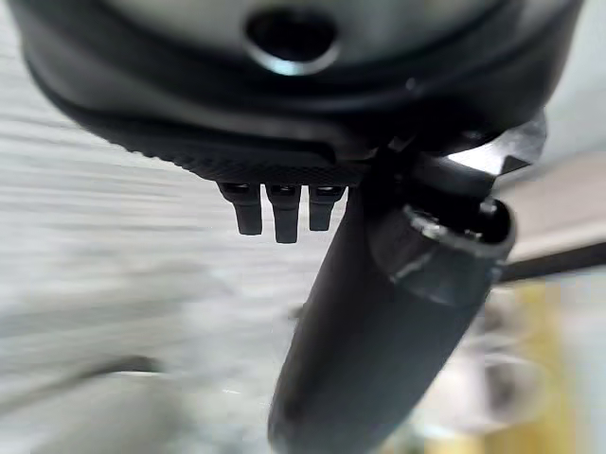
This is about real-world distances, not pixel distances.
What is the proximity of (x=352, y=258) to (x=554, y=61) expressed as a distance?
49 millimetres

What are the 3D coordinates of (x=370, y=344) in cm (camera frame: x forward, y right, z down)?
(6.8, 1.3, 2.5)

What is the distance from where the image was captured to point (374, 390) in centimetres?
7.4

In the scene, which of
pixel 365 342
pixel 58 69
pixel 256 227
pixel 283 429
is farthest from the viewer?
pixel 256 227

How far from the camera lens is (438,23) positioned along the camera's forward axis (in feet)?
0.126

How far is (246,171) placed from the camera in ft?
0.238

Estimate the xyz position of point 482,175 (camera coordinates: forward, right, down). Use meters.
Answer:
(0.056, 0.032, -0.012)

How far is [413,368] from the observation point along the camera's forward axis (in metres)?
0.070

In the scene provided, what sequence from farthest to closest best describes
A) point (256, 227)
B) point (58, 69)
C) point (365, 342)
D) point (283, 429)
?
1. point (256, 227)
2. point (283, 429)
3. point (365, 342)
4. point (58, 69)

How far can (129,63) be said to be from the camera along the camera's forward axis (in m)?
0.042

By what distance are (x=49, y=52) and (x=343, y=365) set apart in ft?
0.273

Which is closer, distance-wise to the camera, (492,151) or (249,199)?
(492,151)

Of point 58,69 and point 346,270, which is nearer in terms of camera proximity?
point 58,69

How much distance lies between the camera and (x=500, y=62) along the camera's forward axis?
4.2 centimetres

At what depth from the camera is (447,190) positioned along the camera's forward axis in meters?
0.058

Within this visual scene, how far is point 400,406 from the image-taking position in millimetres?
77

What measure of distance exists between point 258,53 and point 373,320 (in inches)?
2.19

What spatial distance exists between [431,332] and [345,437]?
1.85 inches

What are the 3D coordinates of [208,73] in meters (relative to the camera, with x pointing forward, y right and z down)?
(0.044, -0.016, -0.025)

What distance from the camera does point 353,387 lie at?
0.075 meters

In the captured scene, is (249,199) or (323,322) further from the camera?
(249,199)

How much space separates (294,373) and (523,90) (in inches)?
3.49
